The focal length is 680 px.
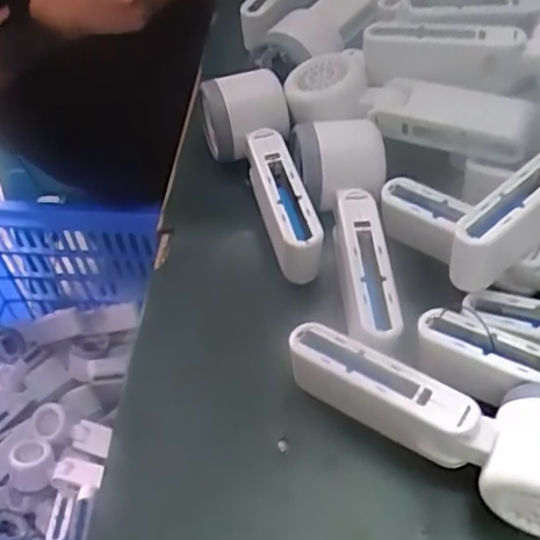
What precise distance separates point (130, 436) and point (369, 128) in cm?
23.5

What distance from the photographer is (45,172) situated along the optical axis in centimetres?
87.4

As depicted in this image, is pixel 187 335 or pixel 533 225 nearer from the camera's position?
pixel 533 225

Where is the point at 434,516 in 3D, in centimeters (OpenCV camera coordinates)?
(8.2, 12.2, 34.0)

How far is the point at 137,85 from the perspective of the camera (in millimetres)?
672

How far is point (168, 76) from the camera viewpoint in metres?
0.663

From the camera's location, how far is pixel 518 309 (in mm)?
367

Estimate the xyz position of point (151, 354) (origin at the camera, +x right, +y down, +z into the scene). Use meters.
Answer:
(-0.068, 0.049, 0.393)

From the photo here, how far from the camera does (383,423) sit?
348mm

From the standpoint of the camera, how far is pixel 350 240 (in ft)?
1.285

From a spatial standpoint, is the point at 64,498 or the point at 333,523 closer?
the point at 333,523

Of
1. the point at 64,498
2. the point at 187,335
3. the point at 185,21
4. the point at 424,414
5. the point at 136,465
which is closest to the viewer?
the point at 424,414

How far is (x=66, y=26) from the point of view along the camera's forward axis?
1.940 feet

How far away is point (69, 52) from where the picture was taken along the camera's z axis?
62.7cm

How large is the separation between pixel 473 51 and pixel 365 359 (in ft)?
0.728

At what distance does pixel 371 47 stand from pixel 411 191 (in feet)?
0.361

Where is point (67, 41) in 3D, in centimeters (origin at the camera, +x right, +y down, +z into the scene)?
(-18.2, -20.6, 61.1)

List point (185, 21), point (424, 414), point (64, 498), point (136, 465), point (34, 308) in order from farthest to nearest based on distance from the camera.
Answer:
point (34, 308)
point (64, 498)
point (185, 21)
point (136, 465)
point (424, 414)

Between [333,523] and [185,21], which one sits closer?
[333,523]

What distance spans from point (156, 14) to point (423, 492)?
443mm

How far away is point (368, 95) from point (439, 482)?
0.249 m

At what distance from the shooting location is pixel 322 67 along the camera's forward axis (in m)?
0.465

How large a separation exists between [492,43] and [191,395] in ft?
0.949
